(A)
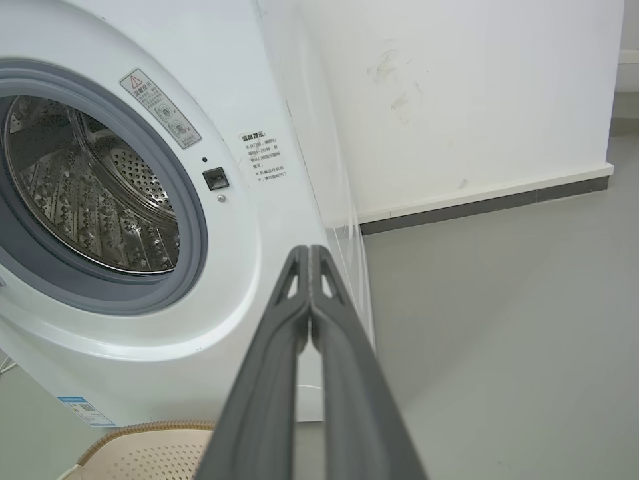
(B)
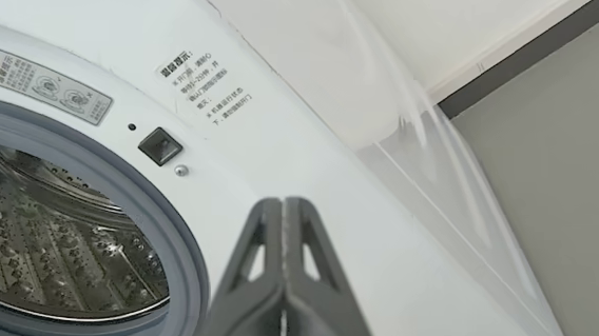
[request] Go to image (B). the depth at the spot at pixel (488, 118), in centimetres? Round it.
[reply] ~93 cm.
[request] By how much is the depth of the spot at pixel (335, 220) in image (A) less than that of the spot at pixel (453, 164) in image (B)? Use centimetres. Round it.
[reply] 23 cm.
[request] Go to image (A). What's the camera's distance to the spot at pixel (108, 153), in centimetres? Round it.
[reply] ~73 cm.
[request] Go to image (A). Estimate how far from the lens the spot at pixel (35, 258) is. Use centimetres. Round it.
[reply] ~46 cm.
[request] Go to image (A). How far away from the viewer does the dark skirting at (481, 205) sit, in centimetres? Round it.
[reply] ~97 cm.
